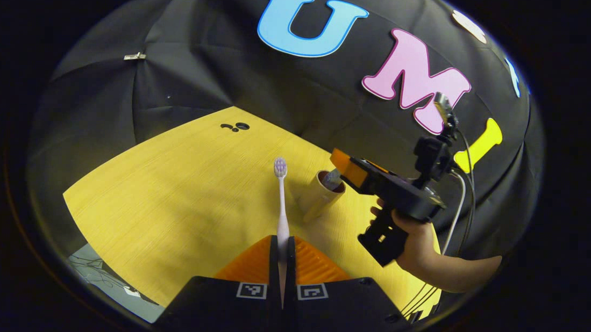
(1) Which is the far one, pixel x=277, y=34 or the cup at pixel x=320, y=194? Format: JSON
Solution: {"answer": "pixel x=277, y=34"}
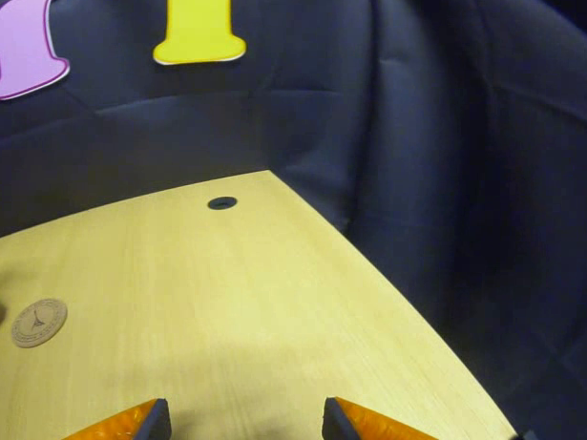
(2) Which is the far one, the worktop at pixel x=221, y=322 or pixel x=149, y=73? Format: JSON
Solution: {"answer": "pixel x=149, y=73"}
